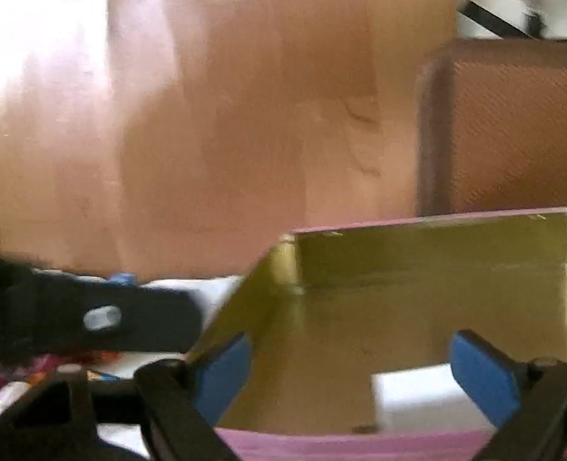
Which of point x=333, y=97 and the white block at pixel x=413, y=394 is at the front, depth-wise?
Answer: It looks like the white block at pixel x=413, y=394 is nearer.
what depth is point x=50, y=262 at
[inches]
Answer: Somewhere near 24.7 in.
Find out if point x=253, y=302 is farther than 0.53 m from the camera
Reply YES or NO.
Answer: NO
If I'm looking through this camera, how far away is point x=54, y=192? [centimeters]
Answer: I'd estimate 58.7 cm.
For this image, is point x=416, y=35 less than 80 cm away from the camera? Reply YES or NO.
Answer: YES
